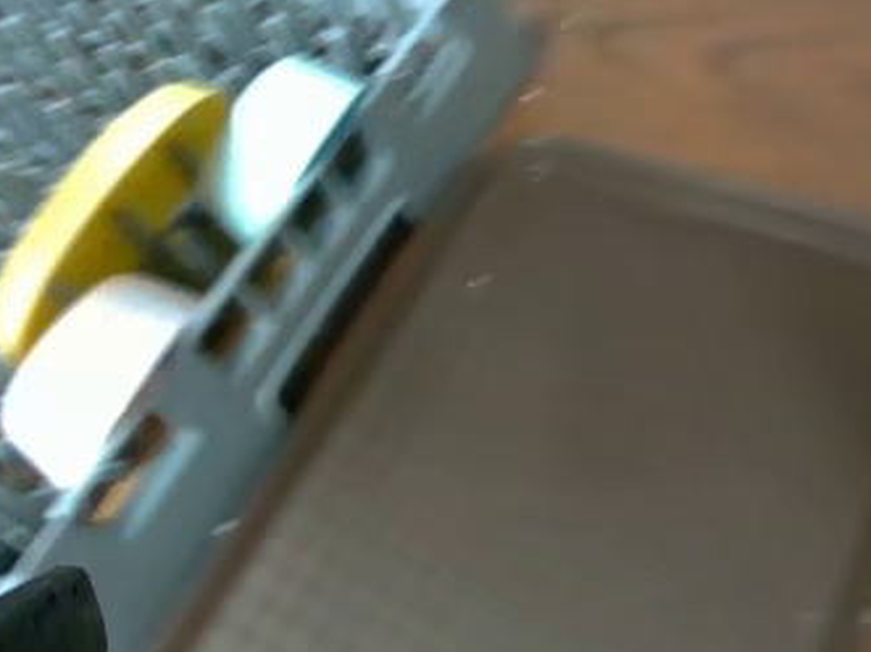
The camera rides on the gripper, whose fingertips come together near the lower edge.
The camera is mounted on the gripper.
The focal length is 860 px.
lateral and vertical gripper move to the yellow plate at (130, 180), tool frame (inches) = 7.3 to the left; 1.2 down
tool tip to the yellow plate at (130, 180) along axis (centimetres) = 33.3
